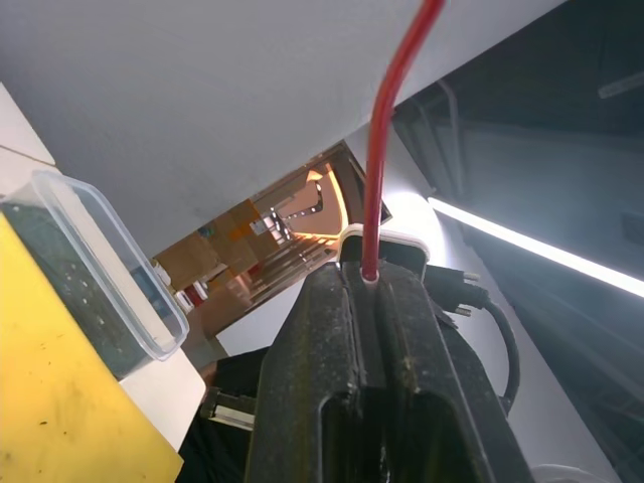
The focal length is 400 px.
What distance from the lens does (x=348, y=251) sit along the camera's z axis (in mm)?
192

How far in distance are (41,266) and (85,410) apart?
133 mm

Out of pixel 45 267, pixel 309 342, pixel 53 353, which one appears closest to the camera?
pixel 309 342

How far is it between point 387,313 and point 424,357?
1.0 cm

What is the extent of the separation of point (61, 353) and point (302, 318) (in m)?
0.276

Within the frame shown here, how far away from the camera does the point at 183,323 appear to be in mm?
459

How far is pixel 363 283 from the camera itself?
7.8 cm

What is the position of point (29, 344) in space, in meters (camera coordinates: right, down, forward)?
(-0.183, 0.065, 0.249)

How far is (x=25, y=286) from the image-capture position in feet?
0.922

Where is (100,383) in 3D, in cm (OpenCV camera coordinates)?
(-16.2, 10.5, 29.2)

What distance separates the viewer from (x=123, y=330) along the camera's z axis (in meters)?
0.340

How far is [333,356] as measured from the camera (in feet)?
0.199

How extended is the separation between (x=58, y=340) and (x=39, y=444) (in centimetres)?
8.4

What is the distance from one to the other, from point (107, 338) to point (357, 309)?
331 mm

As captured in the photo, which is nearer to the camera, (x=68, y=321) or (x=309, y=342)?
(x=309, y=342)

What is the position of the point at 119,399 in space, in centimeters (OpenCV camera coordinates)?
(-15.4, 12.1, 30.3)

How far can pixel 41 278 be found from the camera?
30.5cm

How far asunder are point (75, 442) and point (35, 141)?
0.505 meters

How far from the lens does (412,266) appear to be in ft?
0.624

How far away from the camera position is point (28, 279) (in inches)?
11.36

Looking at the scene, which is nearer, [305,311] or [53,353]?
[305,311]

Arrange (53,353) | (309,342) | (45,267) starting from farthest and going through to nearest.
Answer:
(45,267)
(53,353)
(309,342)

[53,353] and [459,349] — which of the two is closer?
[459,349]
